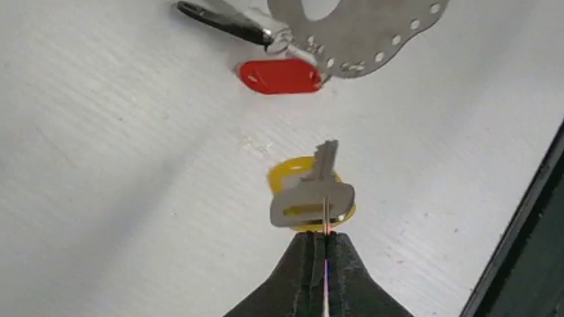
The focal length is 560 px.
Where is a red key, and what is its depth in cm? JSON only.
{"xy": [278, 76], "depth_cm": 30.2}
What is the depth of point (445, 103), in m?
0.370
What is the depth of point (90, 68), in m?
0.262
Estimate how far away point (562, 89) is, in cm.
42.5
